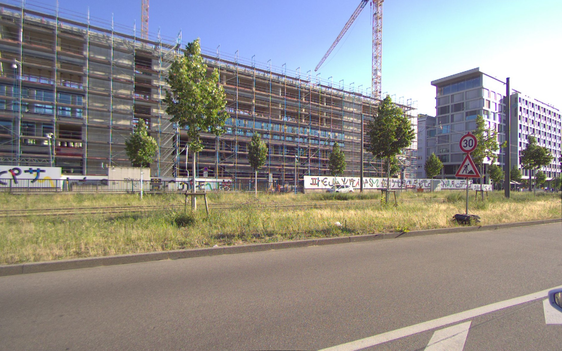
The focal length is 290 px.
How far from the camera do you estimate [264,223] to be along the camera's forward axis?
8180 mm

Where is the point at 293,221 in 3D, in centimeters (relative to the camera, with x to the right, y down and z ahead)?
(32, 130, 886)

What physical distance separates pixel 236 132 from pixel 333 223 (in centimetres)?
4188

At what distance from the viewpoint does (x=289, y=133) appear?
5472 cm

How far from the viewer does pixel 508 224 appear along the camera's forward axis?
9.63 meters

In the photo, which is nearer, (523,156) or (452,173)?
(452,173)

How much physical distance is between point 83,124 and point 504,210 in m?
43.2

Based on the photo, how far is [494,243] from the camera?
675 cm

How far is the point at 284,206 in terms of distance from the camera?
1643cm

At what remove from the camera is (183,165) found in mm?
48736

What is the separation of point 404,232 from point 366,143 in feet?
26.7

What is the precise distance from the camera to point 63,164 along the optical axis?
35801 mm

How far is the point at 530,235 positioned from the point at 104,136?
4359cm

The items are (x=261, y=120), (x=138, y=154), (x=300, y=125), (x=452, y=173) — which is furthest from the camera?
(x=300, y=125)

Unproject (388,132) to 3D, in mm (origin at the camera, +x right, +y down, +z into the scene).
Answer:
(5443, -2250, 14873)

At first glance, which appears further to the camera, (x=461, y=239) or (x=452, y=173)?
(x=452, y=173)

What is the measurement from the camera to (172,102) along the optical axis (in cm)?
954

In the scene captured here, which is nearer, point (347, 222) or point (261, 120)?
point (347, 222)

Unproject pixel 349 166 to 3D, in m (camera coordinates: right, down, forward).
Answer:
(14.57, -2.26, 63.04)

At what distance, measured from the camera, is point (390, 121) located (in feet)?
49.1

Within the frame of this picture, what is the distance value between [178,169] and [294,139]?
71.0ft

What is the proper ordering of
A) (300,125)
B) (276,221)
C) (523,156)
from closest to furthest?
1. (276,221)
2. (523,156)
3. (300,125)

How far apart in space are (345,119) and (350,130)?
114 inches
